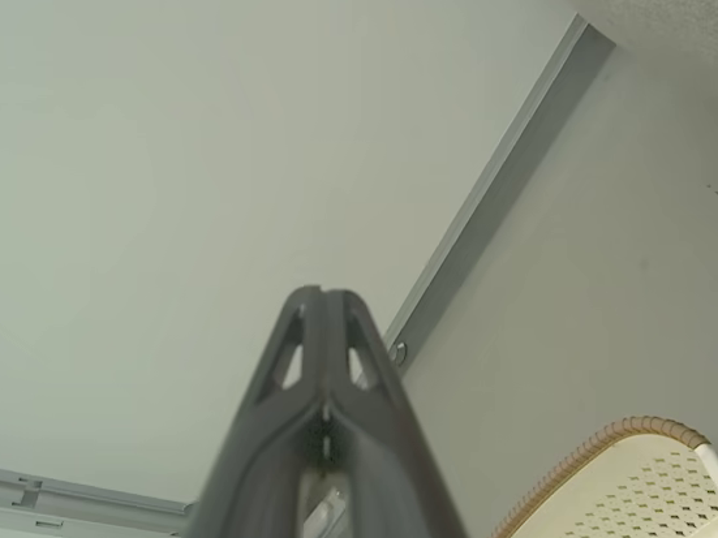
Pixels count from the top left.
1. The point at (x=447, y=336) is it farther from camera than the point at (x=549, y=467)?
Yes
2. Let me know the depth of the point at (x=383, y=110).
29.5 in
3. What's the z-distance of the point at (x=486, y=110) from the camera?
30.3 in
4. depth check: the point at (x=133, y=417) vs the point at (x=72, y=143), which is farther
The point at (x=133, y=417)
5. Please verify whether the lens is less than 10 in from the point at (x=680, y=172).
No
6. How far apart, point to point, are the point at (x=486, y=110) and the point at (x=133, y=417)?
26.0 in
